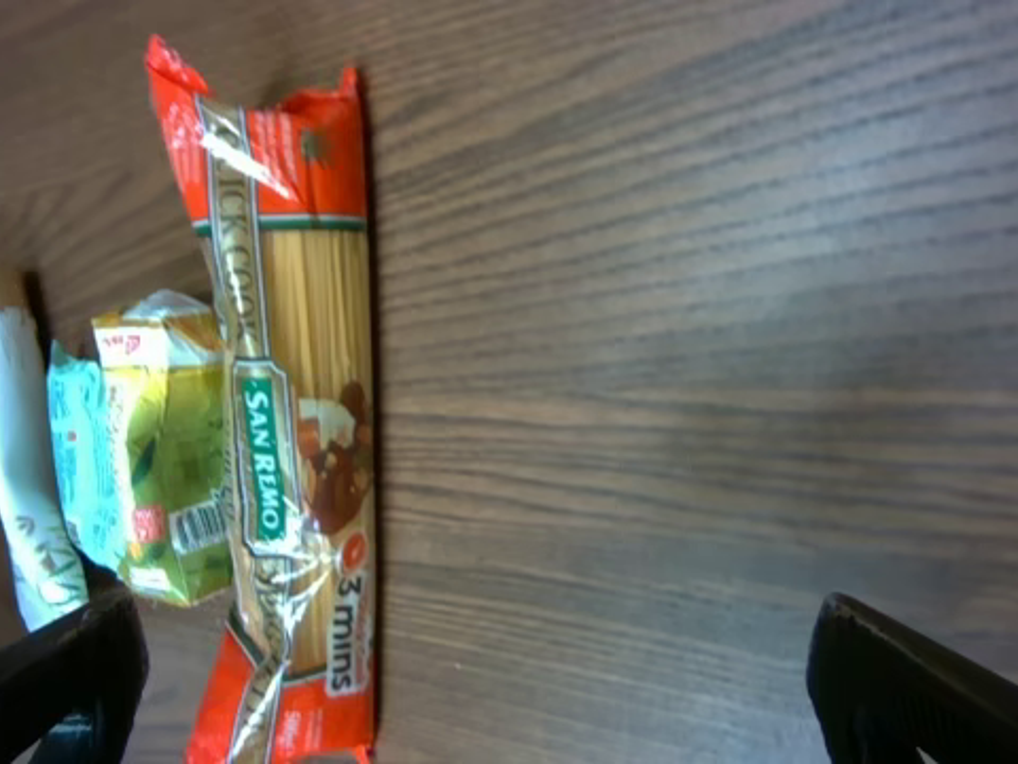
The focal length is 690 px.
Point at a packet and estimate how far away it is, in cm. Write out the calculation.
Pixel: (155, 338)
Endpoints: (152, 296), (185, 604)
Span in pixels = sqrt((185 - 152)^2 + (604 - 296)^2) = 310 px
Real span ≈ 13.6 cm
Distance = focal length * real span / span in pixels = 690 * 13.6 / 310 = 30.3 cm
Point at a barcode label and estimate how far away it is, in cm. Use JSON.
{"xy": [198, 521], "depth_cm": 31.0}
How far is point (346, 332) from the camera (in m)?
0.274
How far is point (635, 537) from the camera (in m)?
0.254
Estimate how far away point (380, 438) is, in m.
0.301
